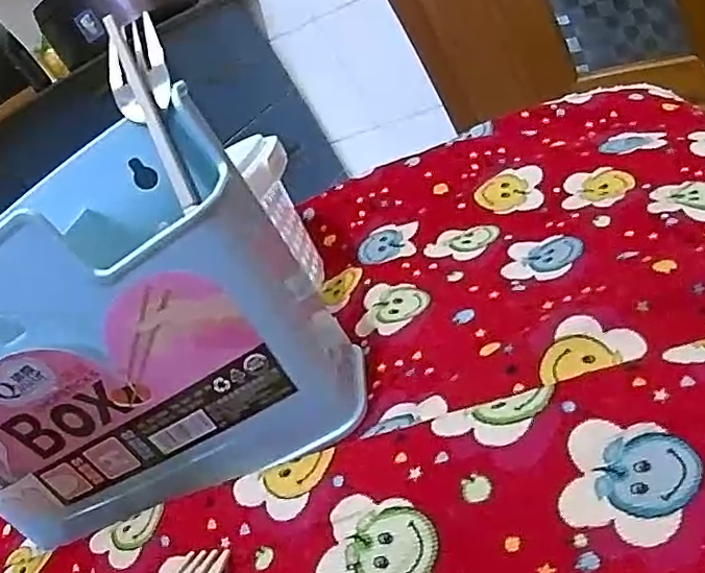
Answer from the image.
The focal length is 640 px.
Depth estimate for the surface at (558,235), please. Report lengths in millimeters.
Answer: 288 millimeters.
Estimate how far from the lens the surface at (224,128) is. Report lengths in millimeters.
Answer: 1200 millimeters.
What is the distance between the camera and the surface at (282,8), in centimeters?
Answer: 135.6 centimeters.
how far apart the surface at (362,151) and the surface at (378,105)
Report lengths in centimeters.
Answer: 13.0 centimeters.
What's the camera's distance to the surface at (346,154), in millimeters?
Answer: 1544 millimeters.
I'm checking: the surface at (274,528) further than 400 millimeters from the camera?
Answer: No.
